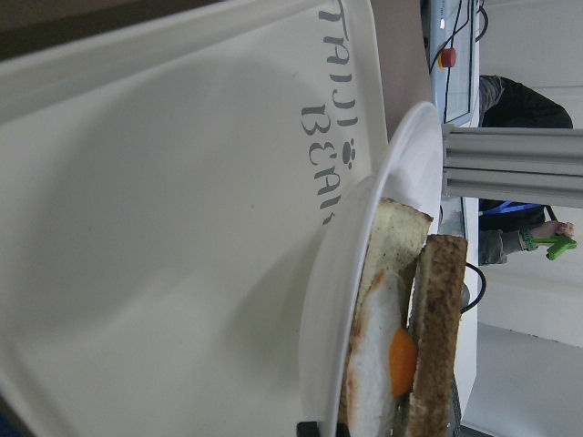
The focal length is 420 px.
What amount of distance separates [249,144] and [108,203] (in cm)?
7.9

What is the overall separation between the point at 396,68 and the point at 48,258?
29.9 cm

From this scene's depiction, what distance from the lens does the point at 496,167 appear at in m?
0.384

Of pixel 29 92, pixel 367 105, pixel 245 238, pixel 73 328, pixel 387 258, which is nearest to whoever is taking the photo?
pixel 29 92

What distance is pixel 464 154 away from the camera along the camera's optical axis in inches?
15.80

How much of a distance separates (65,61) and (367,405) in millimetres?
148

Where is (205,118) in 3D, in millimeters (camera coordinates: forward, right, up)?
(181, -37, 44)

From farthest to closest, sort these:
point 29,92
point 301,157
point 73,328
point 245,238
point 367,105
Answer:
1. point 367,105
2. point 301,157
3. point 245,238
4. point 73,328
5. point 29,92

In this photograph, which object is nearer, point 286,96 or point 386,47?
point 286,96

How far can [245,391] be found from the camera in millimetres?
227

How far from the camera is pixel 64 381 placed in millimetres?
142

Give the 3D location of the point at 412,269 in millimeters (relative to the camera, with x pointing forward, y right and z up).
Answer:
(171, 48, -20)

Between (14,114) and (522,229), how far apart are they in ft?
4.922

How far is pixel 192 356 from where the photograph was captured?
0.192 metres

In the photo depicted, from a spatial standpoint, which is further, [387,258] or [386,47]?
[386,47]

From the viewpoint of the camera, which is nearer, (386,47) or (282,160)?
(282,160)

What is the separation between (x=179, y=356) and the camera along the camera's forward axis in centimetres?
18.5

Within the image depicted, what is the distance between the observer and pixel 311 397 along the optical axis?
16.6 cm

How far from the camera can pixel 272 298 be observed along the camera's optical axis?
238 mm

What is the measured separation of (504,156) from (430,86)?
0.325 ft

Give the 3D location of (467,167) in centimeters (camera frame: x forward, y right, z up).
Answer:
(40.4, 16.7, 5.1)

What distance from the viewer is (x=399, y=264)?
0.551 feet

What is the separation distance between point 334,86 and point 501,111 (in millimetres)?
1430
